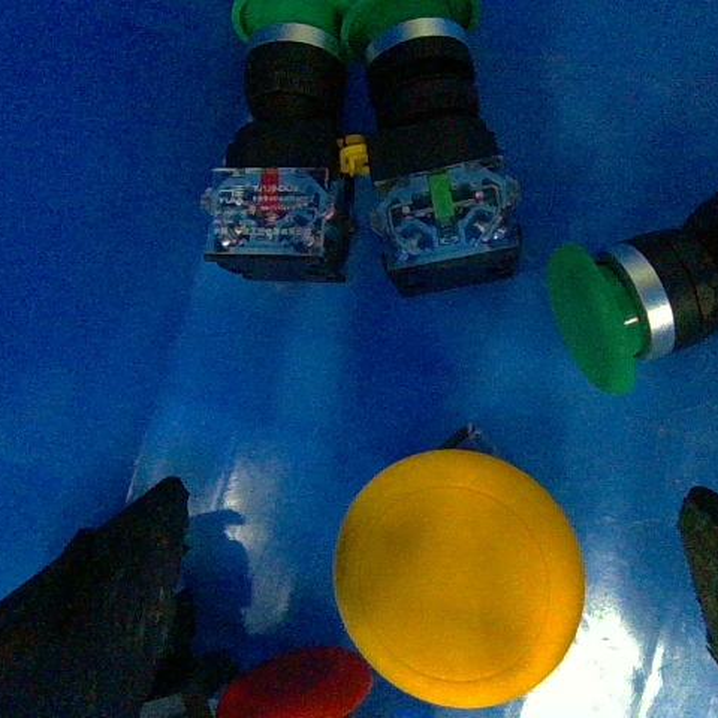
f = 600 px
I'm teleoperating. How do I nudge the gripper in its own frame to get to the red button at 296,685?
Left by 2.7 cm / down by 6.7 cm / forward by 0.6 cm
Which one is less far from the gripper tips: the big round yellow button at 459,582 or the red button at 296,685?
The big round yellow button
